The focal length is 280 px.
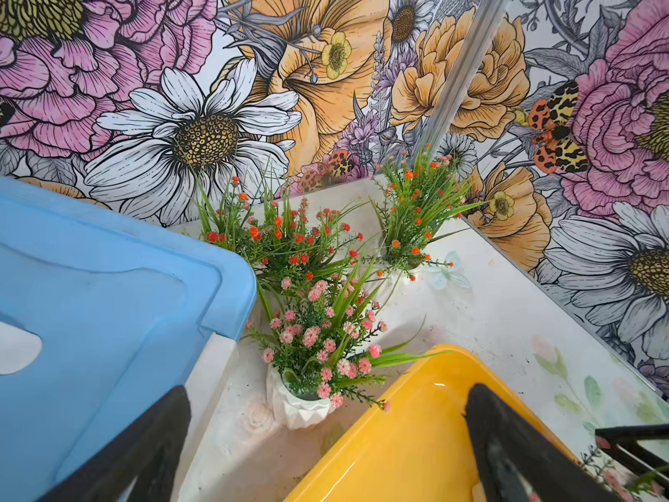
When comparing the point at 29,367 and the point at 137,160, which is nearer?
the point at 29,367

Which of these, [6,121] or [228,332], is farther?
[6,121]

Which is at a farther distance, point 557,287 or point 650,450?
point 557,287

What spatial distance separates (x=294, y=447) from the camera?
1.082 feet

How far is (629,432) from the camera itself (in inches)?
10.21

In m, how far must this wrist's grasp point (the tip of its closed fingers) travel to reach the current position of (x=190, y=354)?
0.142

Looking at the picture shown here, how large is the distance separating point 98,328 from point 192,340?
0.063 metres

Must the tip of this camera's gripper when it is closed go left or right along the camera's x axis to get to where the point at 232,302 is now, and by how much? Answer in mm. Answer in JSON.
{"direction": "left", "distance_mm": 81}

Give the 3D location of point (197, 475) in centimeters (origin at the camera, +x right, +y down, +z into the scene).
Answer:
(-14.2, 21.7, 29.7)

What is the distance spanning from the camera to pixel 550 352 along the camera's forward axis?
498mm

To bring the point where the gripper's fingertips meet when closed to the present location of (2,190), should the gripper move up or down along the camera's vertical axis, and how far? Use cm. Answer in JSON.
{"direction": "up", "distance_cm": 9.8}

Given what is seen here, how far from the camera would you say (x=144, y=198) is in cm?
44.9

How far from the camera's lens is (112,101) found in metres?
0.347

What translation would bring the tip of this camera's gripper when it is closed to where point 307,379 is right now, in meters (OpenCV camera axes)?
(-0.023, 0.060, 0.160)

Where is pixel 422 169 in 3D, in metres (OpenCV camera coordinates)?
(0.146, -0.128, 0.469)

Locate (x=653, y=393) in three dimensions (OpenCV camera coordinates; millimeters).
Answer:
(534, 224, 484)

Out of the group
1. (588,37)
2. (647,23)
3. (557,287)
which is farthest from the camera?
(557,287)

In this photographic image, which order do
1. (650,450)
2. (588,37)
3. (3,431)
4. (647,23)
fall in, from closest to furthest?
1. (3,431)
2. (650,450)
3. (647,23)
4. (588,37)

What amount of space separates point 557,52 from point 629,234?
13.26 inches

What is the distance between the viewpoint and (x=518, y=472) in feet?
0.267

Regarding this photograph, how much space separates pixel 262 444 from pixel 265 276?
0.582 ft

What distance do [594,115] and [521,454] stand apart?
65.8 cm

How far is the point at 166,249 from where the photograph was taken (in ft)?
0.793

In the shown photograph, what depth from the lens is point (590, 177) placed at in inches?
21.01

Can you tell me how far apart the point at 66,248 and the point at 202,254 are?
0.105 m

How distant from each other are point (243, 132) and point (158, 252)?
299 millimetres

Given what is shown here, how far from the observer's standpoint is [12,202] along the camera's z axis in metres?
0.240
